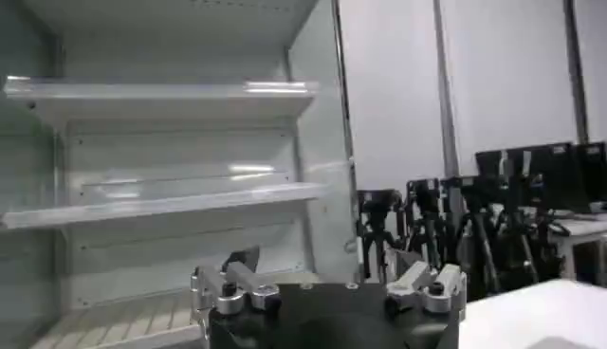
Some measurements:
Between the spot at (549, 33) and the spot at (21, 160), what's closest to the camera? Answer: spot at (21, 160)
What depth would a depth sensor at the camera report for the spot at (203, 55)? In millimetres, please. Just the number. Answer: 1358
What's the distance from my viewpoint to the spot at (326, 224)? In millimetres, please. Just the number. Answer: 1179
